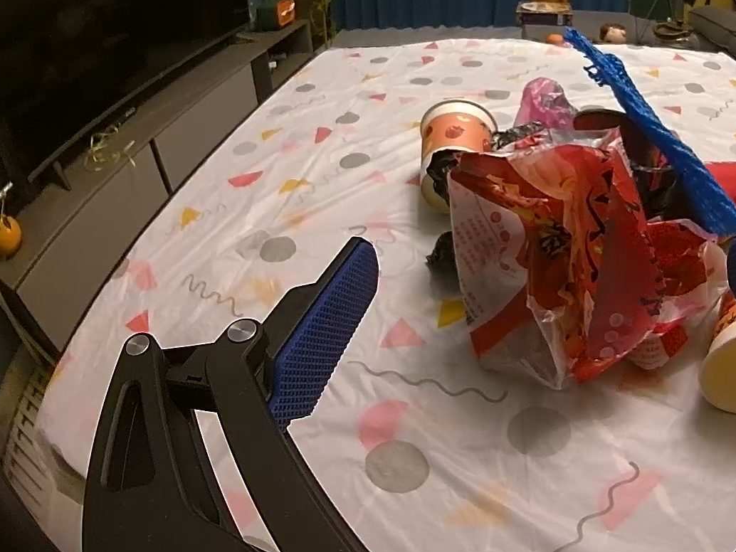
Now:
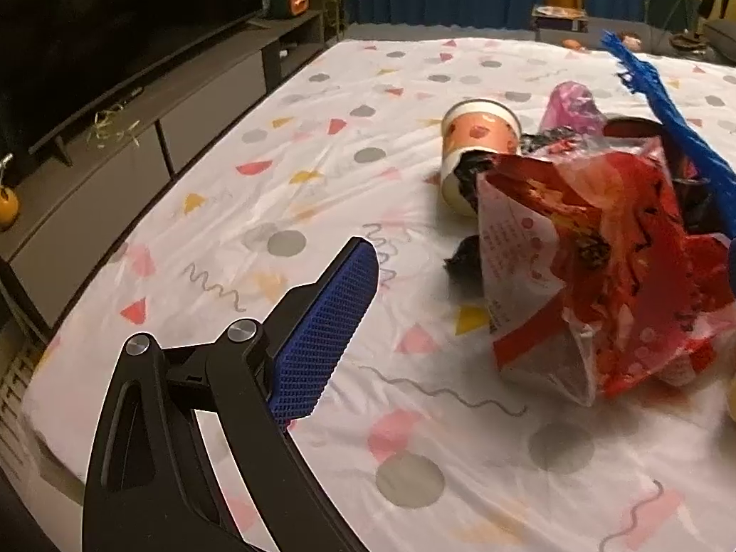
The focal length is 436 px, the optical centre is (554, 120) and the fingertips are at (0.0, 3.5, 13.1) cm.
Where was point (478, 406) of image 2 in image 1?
[460, 394]
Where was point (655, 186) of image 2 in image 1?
[604, 176]
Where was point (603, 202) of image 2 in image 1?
[561, 193]
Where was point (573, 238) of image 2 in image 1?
[536, 229]
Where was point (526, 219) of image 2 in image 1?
[494, 213]
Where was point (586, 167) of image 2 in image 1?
[538, 161]
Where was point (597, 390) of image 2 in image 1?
[566, 373]
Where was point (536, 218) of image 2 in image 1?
[502, 212]
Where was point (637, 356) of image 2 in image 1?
[607, 340]
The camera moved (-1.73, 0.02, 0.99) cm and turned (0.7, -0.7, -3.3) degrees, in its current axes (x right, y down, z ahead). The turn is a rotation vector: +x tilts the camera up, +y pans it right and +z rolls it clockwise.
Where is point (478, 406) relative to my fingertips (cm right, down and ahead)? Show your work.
Match in image 1: (460, 394)
Lens distortion: too large to triangulate
Depth by eye ≈ 17.9 cm
Right of the camera ≈ -3.7 cm
Down from the camera ≈ 14.1 cm
From the fingertips = (right, down, depth) - fingertips = (-3.7, 14.1, 17.9) - (0.0, 3.5, 13.1) = (-3.7, 10.6, 4.8) cm
Would closing now pinch that exact spot? no
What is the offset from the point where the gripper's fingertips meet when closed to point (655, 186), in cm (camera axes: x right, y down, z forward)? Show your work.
Match in image 1: (604, 176)
Lens distortion: small
Corrected for the turn = (604, 176) rotated by (-0.7, 0.7, 3.3) degrees = (606, 184)
Shift in x = 606 - 655 = -49 px
Pixels from centre = 606 - 554 = 52 px
Depth = (focal length · move right - pixels from centre · move ahead) / shift = (436 · (-1.73) - 52 · 0.99) / (-49) = (-754.28 - 51.48) / (-49) = -805.76 / (-49) = 16.4 cm
Right of the camera = (x - centre x) · depth / focal length = (655 - 554) · 16.4 / 436 = 3.8 cm
Down from the camera = (y - centre y) · depth / focal length = (186 - 120) · 16.4 / 436 = 2.5 cm
From the fingertips = (right, down, depth) - fingertips = (3.8, 2.5, 16.4) - (0.0, 3.5, 13.1) = (3.8, -1.0, 3.3) cm
Would closing now pinch that exact spot? no
